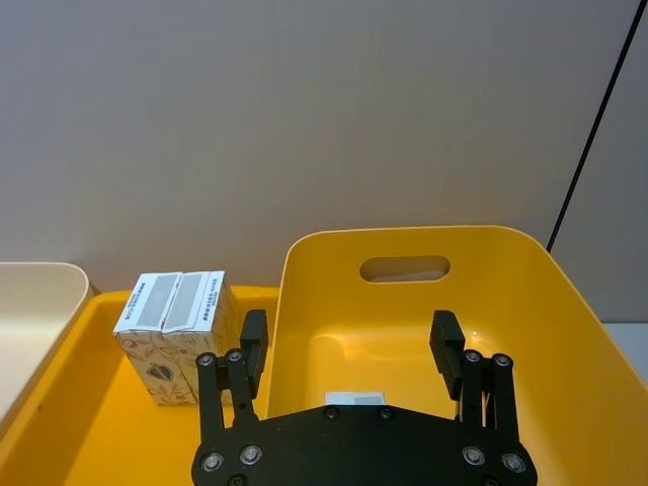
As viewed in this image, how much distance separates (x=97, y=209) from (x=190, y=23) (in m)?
0.18

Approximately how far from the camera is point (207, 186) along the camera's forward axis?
0.32 metres

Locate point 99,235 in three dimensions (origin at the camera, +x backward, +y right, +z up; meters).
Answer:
(-0.358, -0.204, 0.007)

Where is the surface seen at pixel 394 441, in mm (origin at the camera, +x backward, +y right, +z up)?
(-114, 20, -58)

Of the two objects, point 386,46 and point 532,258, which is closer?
point 386,46

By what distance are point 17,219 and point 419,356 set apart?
0.38 m

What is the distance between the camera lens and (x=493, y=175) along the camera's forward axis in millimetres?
306

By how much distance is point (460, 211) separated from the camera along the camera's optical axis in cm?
32.8

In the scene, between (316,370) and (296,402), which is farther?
(316,370)

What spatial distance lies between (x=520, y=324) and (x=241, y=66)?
299mm

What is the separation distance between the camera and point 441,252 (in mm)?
347

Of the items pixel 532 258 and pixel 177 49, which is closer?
pixel 177 49

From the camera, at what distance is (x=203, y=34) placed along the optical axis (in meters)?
0.25

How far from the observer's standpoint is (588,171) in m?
0.30

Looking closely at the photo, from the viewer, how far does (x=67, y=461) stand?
29.7 cm

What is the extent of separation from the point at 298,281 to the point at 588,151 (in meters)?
0.24

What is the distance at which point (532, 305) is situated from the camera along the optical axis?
32.2cm
